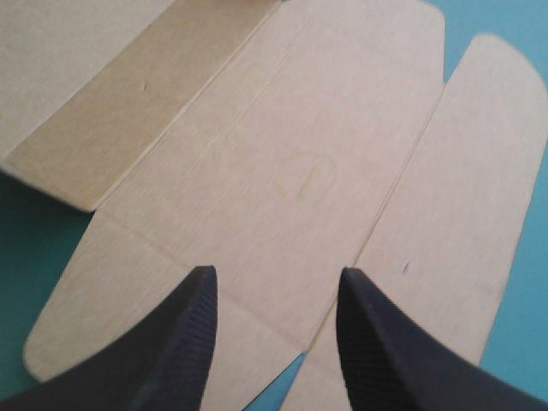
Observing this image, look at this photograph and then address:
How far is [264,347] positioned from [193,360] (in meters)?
0.176

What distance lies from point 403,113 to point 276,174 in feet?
0.391

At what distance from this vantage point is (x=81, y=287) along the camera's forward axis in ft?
0.856

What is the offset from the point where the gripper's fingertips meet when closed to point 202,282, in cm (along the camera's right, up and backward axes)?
(-1.9, 0.8, 1.8)

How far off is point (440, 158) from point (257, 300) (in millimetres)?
178

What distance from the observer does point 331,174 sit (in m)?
0.315

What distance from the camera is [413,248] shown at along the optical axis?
29.4 cm

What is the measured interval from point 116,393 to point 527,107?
398mm

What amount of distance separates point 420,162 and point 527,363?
0.149 meters

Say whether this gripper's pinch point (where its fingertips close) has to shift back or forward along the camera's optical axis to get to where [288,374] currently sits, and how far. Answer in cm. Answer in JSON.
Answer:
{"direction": "forward", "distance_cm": 13.2}

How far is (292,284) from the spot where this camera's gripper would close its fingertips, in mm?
157

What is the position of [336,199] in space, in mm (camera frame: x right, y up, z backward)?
(46, -10, -307)

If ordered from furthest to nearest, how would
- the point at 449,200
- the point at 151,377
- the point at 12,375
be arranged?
the point at 449,200, the point at 12,375, the point at 151,377

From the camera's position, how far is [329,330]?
10.57 inches

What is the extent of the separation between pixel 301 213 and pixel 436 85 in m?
0.170

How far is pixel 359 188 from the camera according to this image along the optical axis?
31.1 cm

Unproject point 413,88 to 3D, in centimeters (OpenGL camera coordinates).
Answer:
(11.7, 8.1, -35.6)

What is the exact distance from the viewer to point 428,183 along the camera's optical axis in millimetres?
317

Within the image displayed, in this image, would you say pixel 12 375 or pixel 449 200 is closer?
pixel 12 375

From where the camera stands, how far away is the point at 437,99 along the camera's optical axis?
35.4 centimetres

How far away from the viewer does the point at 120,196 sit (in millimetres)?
288

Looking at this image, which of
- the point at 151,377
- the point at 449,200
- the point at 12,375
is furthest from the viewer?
the point at 449,200

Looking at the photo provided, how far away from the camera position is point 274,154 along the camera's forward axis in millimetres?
317

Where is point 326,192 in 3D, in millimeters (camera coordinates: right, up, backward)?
(39, -5, -308)

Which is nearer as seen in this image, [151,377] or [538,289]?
[151,377]

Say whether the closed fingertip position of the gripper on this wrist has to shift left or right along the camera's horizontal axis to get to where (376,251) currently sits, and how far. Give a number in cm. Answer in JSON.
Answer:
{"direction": "right", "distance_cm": 7.0}
